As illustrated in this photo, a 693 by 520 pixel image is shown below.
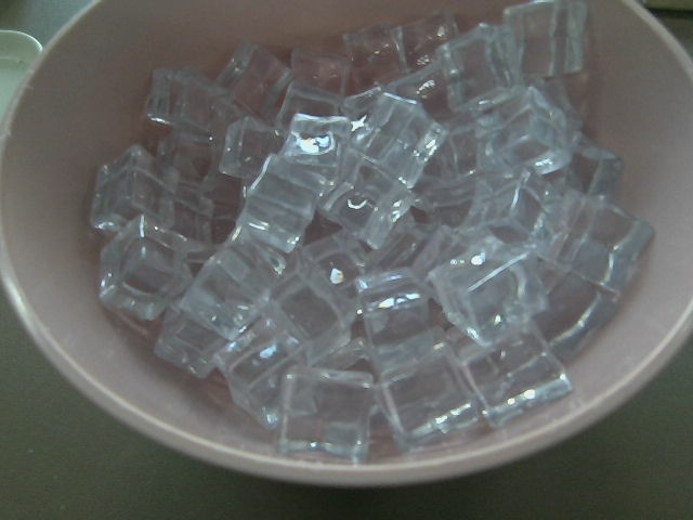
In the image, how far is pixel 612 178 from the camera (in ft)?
0.662

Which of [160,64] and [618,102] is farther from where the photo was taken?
[160,64]

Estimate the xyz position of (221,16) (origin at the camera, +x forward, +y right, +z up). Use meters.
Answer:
(0.234, -0.058, 0.114)

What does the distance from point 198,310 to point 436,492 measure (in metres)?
0.125

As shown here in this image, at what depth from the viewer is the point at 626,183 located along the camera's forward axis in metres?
0.199

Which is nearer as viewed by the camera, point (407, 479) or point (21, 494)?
point (407, 479)

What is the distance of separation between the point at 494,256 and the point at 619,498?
12.0 centimetres

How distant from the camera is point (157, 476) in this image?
0.733ft

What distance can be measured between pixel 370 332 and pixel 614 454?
122 millimetres

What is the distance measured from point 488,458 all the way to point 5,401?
0.232 meters

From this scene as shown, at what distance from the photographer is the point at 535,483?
0.212m

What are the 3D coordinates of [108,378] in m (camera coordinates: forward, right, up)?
(0.138, -0.065, -0.032)

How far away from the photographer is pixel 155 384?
0.580ft

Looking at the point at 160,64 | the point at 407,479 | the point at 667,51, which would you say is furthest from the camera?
the point at 160,64

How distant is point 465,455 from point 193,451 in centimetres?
6.3

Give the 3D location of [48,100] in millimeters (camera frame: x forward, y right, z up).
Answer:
(187, -111, 61)

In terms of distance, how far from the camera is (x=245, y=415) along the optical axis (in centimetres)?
18.9

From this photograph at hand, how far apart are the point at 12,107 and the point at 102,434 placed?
0.146m

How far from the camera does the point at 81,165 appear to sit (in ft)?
0.665

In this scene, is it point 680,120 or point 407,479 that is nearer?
point 407,479

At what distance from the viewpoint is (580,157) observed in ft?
0.676

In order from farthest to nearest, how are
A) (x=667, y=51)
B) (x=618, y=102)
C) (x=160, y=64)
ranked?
1. (x=160, y=64)
2. (x=618, y=102)
3. (x=667, y=51)

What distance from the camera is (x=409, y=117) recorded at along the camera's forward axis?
0.711 feet
